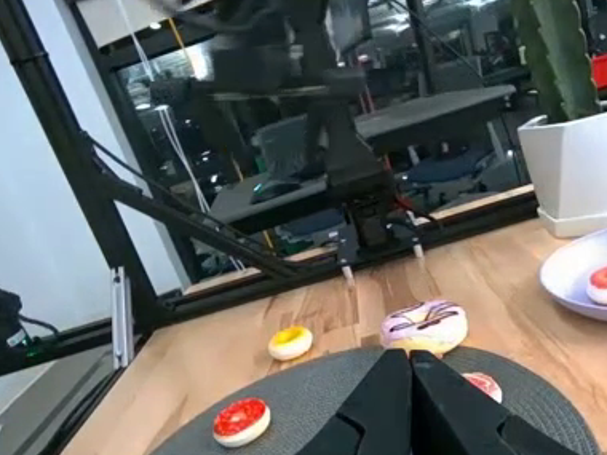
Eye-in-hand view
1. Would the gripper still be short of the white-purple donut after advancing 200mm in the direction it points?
yes
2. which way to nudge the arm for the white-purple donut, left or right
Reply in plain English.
Going by the photo, right.
